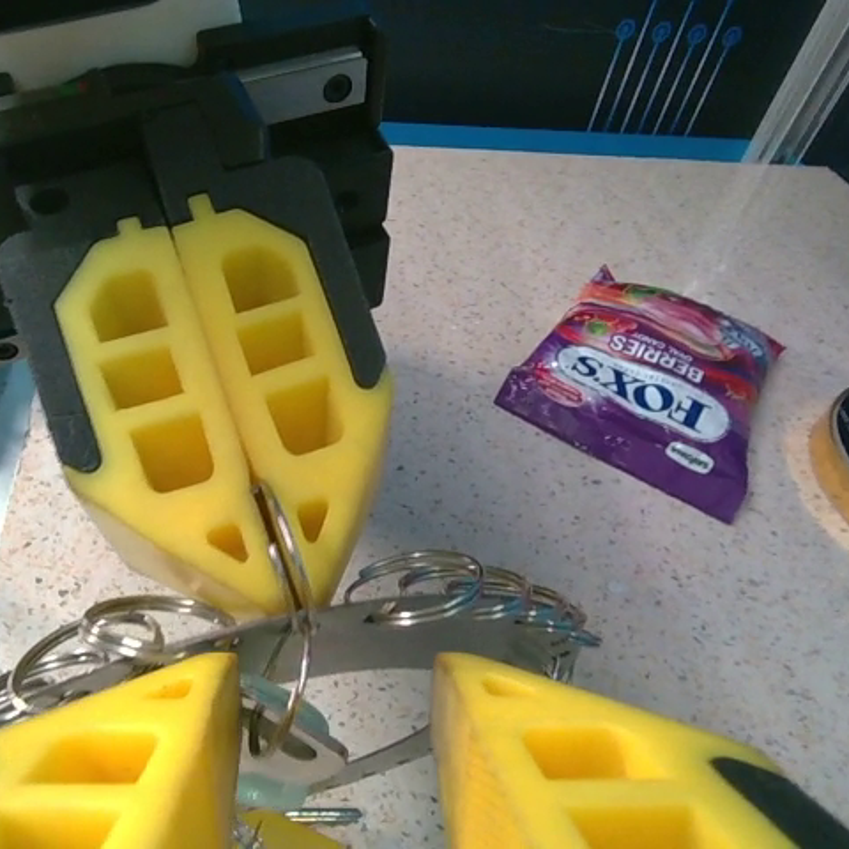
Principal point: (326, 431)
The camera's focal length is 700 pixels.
**What are the coordinates, in inches, of the purple snack packet in a camera-centered frame with axes x forward, y left, z up?**
(15.3, -7.0, 1.1)

**Vector, fingertips to the plain grey key, camera axes x forward, y left, z up, inches.**
(0.5, 0.2, -0.6)

